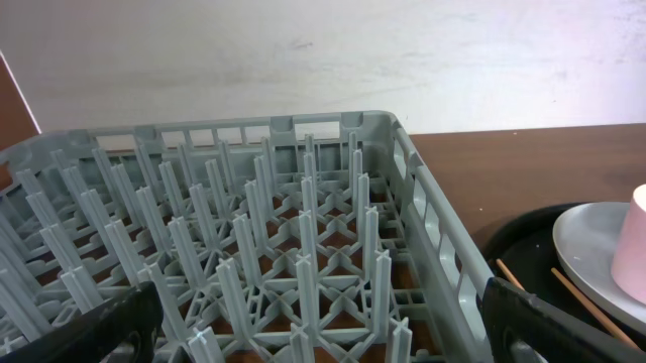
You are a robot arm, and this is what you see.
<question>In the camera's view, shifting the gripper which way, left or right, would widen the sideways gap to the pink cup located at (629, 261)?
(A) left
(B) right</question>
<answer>A</answer>
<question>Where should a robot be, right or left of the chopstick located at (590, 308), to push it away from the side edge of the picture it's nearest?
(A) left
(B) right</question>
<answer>B</answer>
